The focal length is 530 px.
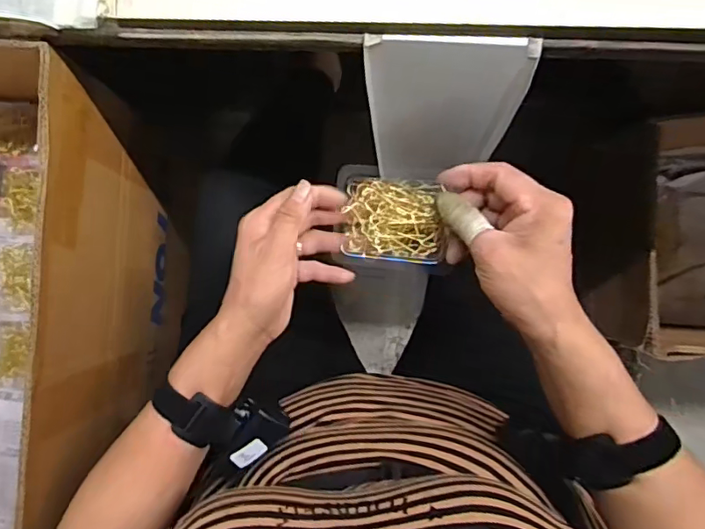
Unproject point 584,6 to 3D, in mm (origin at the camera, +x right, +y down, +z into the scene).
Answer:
(146, -166, 370)

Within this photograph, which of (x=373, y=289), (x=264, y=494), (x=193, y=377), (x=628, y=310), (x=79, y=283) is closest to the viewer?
(x=264, y=494)

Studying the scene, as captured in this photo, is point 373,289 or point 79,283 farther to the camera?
point 373,289

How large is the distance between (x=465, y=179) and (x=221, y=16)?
213 millimetres

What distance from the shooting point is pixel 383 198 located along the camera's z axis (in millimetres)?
409

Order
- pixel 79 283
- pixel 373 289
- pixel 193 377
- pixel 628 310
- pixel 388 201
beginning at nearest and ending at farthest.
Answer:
1. pixel 193 377
2. pixel 388 201
3. pixel 79 283
4. pixel 628 310
5. pixel 373 289

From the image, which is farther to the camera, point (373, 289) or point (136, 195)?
point (373, 289)

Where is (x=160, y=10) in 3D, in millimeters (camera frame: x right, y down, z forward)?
(-143, -188, 379)

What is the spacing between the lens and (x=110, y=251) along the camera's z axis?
1.693 ft

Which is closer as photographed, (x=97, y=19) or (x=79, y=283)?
(x=97, y=19)

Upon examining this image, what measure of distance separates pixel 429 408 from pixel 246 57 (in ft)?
1.652

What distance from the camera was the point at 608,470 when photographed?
37.9cm

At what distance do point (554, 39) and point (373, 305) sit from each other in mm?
746

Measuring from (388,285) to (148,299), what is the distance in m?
0.551

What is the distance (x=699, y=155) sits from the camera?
1.009 meters

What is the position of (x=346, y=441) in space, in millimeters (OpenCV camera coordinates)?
(-7, 142, 422)

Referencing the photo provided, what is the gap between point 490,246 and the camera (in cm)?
36.0

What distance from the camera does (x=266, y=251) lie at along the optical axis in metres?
0.371

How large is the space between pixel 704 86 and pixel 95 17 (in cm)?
76.4

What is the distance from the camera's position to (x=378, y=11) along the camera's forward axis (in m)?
0.377

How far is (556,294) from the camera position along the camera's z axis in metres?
0.352

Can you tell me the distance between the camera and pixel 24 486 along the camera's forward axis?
379mm

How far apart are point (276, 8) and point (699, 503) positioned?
443mm
